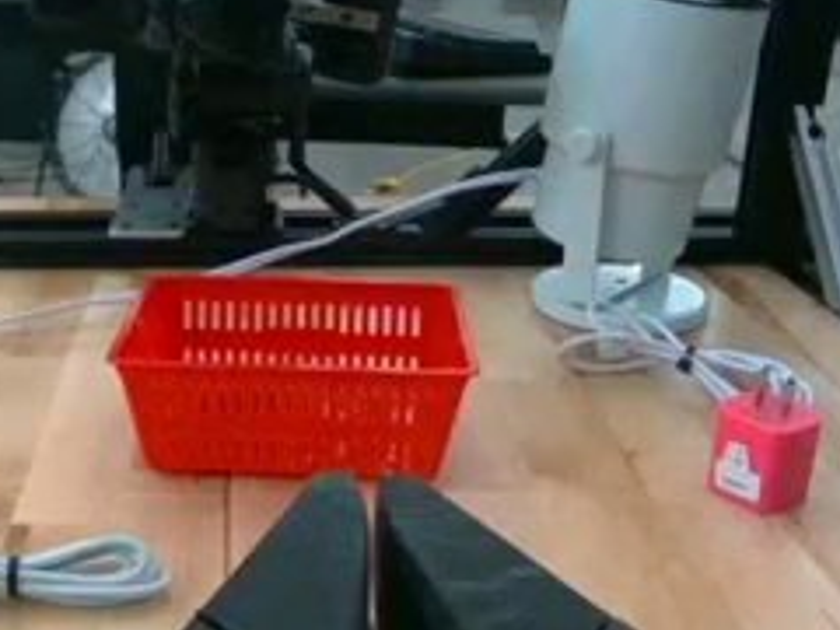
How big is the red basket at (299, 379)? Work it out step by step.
Real span ≈ 15.2 cm
Edges: (120, 376), (470, 376)
Apparent span = 470 - 120 = 350 px
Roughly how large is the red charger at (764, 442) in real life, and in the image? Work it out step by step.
Real span ≈ 5.0 cm
Edges: (754, 508), (773, 394)
Apparent span = √((773 - 754)² + (508 - 394)²) = 116 px
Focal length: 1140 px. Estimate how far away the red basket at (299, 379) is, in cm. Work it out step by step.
Depth = focal length × real span / apparent span = 1140 × 15.2 / 350 = 49.5 cm
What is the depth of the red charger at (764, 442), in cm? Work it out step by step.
Depth = focal length × real span / apparent span = 1140 × 5.0 / 116 = 49.1 cm
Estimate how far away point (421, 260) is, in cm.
77.3
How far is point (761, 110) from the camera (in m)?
0.738
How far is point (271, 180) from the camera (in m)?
0.762
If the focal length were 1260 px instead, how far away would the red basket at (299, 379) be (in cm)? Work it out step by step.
Depth = focal length × real span / apparent span = 1260 × 15.2 / 350 = 54.7 cm
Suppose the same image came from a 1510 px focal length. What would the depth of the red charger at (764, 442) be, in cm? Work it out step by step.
Depth = focal length × real span / apparent span = 1510 × 5.0 / 116 = 65.1 cm
